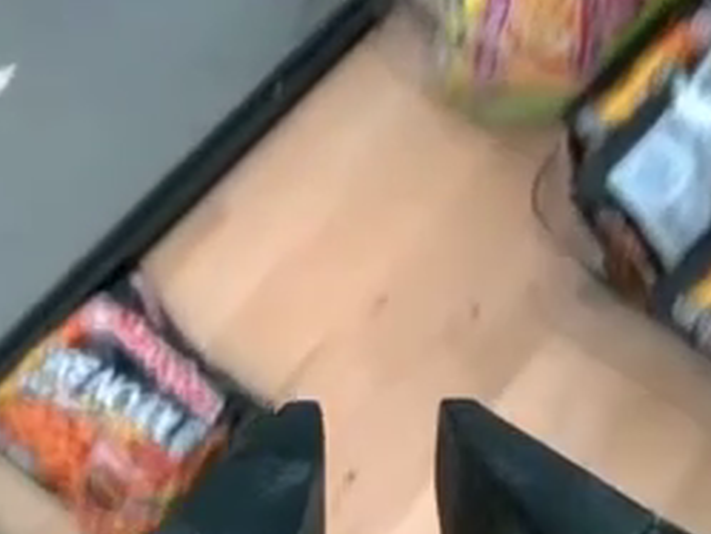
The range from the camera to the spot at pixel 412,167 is 55 centimetres.
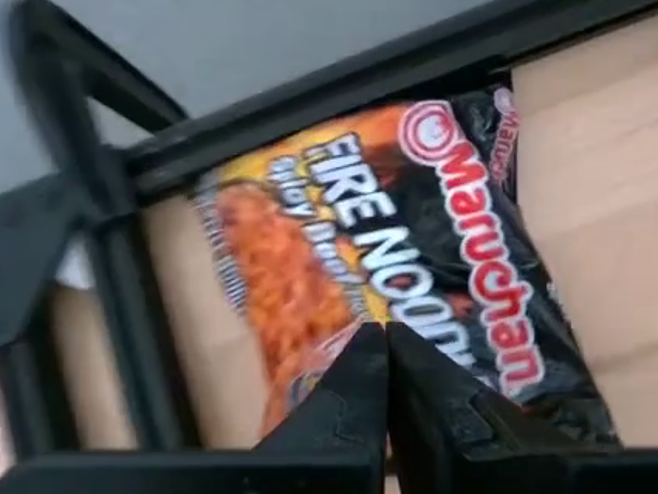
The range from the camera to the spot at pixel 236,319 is 20 centimetres.
